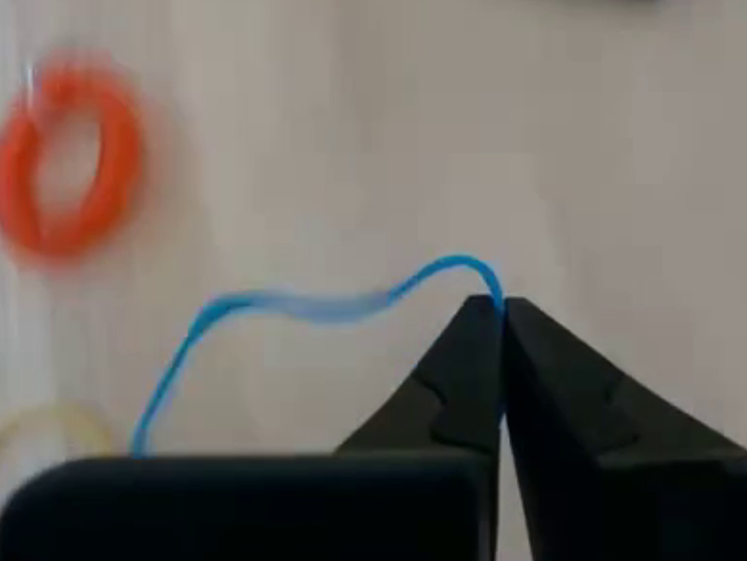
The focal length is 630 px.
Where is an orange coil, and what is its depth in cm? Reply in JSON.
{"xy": [75, 85], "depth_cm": 18.9}
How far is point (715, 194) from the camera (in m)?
0.187
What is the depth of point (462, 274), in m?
0.179
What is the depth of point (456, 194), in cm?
18.5
